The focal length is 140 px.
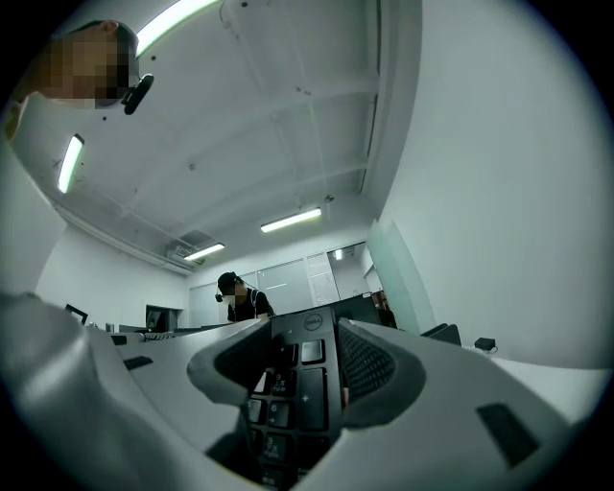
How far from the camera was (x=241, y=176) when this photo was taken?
2351 millimetres

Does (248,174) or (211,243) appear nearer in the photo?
(248,174)

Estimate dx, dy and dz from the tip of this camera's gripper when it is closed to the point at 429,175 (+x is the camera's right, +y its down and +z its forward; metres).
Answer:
(1.243, -0.784, 0.975)

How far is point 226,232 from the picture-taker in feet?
12.231

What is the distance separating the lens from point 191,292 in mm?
3426

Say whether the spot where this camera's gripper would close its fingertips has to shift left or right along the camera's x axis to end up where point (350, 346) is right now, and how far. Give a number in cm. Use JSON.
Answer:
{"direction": "right", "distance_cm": 3.4}

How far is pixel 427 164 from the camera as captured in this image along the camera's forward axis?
1046 millimetres

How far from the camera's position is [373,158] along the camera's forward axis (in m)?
2.292

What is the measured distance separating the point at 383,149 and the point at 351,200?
5.064ft

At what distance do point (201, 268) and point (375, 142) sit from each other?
5.027 metres

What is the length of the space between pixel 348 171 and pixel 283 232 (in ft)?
6.489

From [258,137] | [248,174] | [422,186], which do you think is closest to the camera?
[422,186]

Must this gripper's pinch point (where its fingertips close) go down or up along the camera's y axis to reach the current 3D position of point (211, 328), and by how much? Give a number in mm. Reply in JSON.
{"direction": "down", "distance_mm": 227}

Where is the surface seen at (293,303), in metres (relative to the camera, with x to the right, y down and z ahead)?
(-0.238, 1.099, 2.825)

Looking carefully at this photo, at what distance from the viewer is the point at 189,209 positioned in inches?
101.76

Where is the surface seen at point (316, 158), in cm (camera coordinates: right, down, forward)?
(20.5, -165.3, 237.7)

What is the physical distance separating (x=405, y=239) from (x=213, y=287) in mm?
4263

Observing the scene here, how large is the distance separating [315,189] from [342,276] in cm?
204.6

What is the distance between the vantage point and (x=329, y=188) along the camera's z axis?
10.554 feet

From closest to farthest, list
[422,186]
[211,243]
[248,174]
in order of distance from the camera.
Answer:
[422,186]
[248,174]
[211,243]

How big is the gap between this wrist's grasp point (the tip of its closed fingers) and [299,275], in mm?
2944

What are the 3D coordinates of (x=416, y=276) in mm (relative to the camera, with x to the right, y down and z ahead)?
(1569, 383, 1715)

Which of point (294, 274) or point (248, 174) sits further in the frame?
point (294, 274)

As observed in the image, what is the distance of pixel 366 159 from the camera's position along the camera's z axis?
248.3 centimetres

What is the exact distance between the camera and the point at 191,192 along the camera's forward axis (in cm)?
223.8

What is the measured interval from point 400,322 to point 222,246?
3.711m
